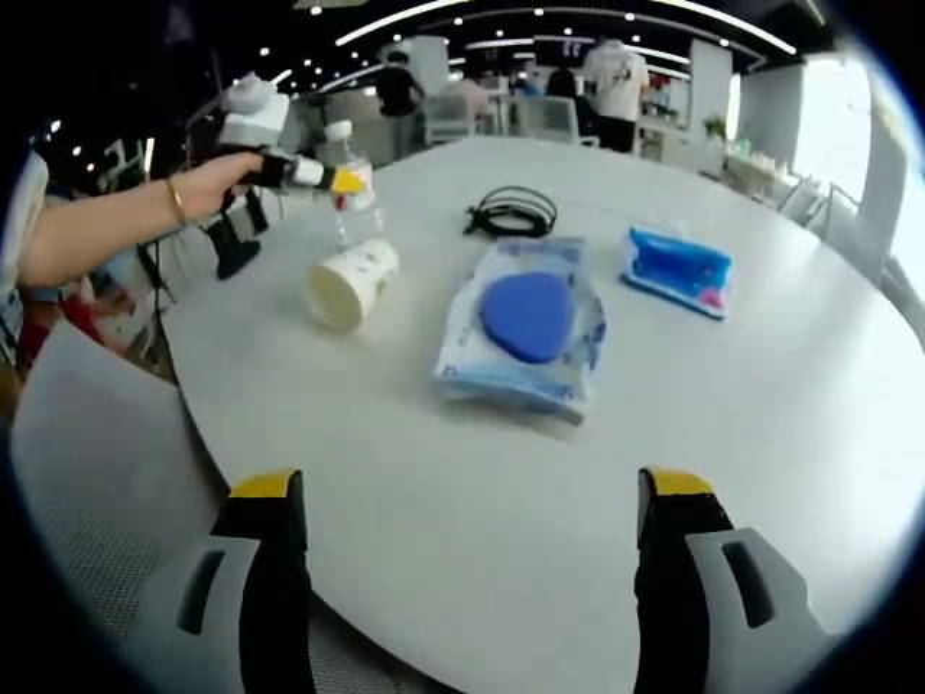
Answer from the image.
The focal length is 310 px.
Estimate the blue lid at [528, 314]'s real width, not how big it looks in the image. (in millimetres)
I'd put it at 77 millimetres.
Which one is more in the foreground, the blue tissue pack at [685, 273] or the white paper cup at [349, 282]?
It's the white paper cup.
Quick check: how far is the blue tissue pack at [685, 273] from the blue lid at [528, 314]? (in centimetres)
Best guess: 19.9 centimetres.
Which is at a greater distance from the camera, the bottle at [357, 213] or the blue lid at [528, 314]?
The bottle is deeper.
